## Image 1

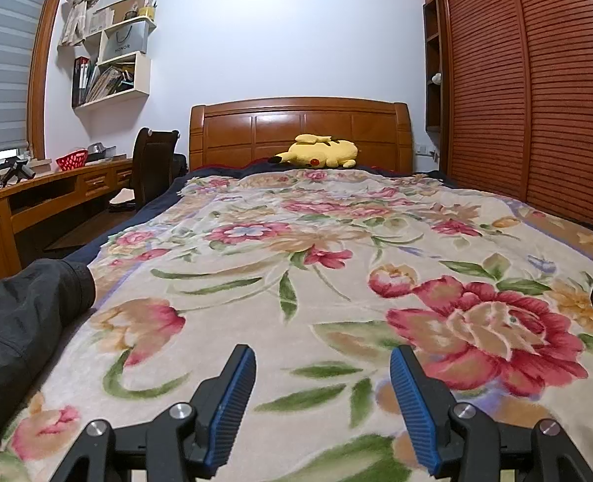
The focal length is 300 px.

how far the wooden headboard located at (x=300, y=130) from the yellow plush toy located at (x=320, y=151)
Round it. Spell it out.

Twenty-eight centimetres

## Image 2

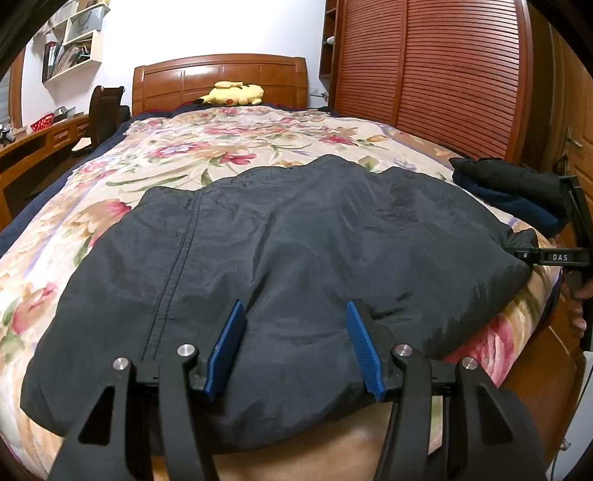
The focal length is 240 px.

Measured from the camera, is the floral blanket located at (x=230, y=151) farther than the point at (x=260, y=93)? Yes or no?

No

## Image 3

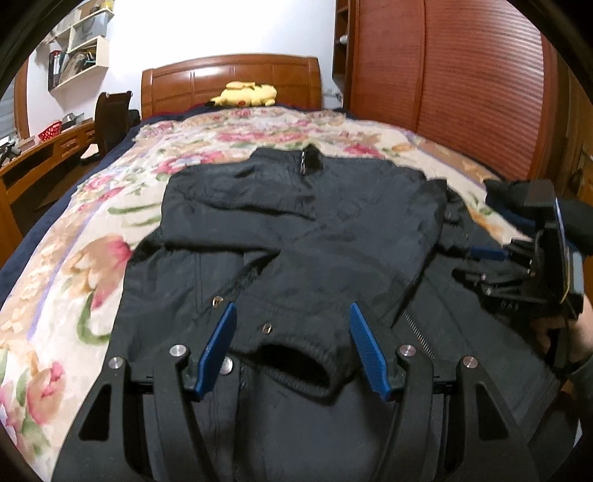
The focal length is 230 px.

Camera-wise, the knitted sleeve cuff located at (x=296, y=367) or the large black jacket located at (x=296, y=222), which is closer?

The knitted sleeve cuff

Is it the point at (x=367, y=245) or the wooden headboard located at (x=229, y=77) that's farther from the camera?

The wooden headboard located at (x=229, y=77)

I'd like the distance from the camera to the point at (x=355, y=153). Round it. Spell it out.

Sixty-three centimetres

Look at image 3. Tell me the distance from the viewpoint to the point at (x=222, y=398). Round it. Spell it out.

Twelve centimetres

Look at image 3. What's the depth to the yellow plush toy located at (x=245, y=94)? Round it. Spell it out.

One hundred twenty-nine centimetres

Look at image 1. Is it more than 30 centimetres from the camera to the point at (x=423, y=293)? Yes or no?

Yes

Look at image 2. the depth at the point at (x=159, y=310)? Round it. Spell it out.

Thirteen centimetres

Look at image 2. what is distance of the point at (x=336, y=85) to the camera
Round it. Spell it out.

One hundred fifty-one centimetres

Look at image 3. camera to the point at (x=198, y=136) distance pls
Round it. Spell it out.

Eighty-four centimetres

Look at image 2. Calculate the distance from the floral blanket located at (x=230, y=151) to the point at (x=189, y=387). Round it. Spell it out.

Sixty-two centimetres

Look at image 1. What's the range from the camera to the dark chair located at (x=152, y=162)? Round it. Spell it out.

One hundred twenty-nine centimetres

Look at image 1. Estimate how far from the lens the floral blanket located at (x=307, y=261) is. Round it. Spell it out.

Fifty-five centimetres

